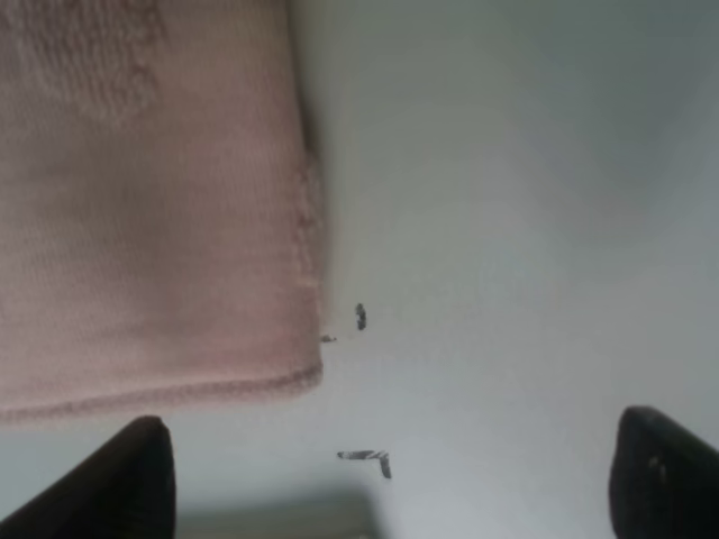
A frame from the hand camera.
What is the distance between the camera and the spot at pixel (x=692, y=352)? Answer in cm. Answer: I'd estimate 15.6 cm.
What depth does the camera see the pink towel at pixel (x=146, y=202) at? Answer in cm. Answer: 14.1 cm.
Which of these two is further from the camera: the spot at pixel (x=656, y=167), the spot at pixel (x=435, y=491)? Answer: the spot at pixel (x=435, y=491)
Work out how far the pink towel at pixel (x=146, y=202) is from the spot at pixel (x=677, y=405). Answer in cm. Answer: I'd say 12.8 cm.
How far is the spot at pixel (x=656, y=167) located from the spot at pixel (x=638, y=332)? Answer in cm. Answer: Straight line: 3.7 cm.
